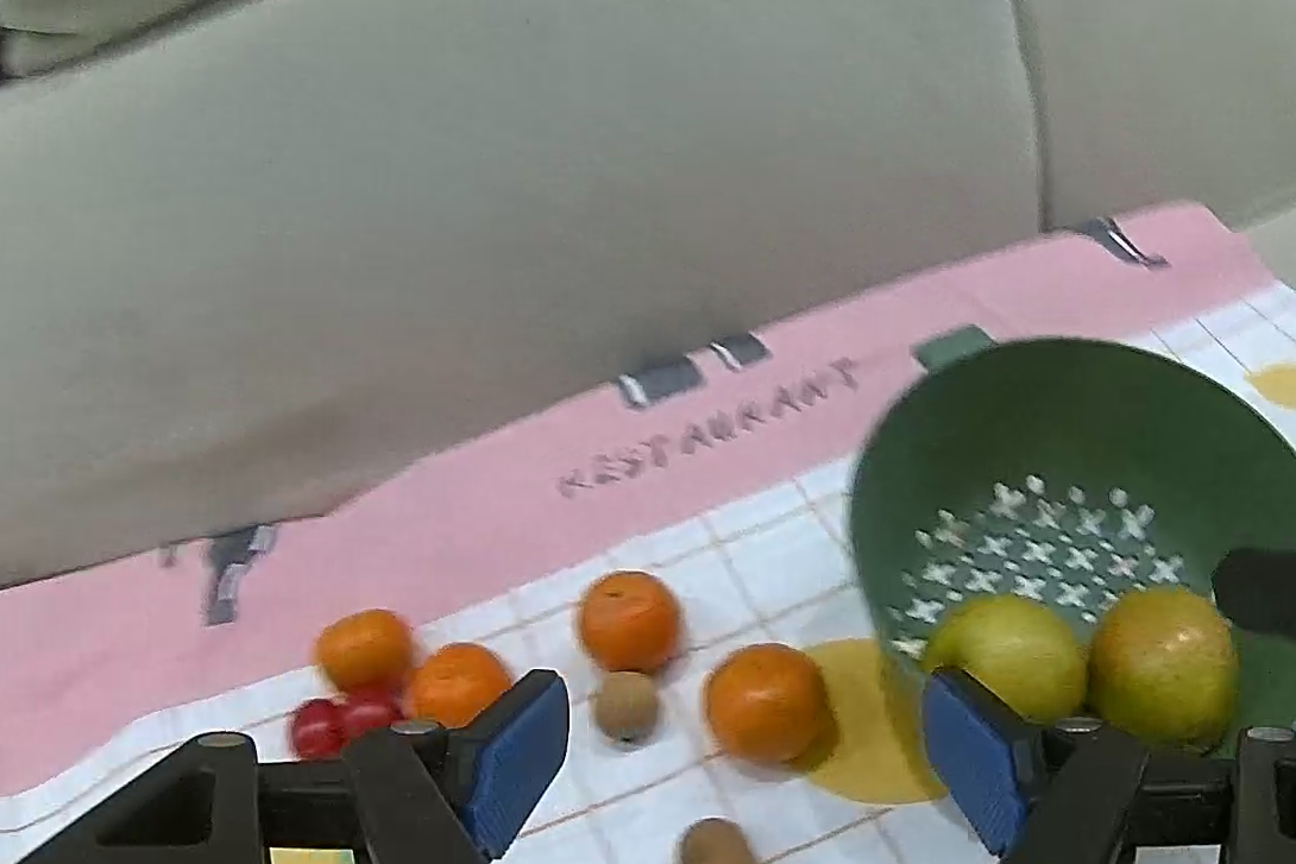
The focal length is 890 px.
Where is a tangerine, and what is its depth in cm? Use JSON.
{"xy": [630, 612], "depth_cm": 34.6}
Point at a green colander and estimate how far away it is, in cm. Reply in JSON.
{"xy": [1059, 472], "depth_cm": 39.6}
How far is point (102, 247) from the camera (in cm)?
37.4
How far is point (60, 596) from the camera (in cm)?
41.4
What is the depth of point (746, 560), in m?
0.401
